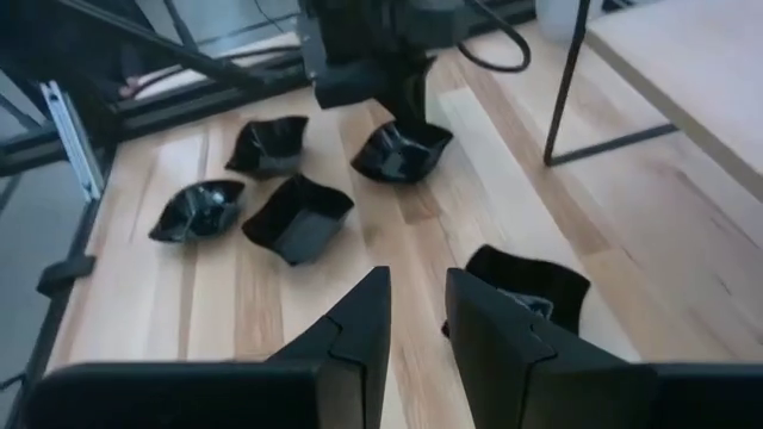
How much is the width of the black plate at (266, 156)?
7.8 centimeters.

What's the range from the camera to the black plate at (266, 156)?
45.0 centimeters.

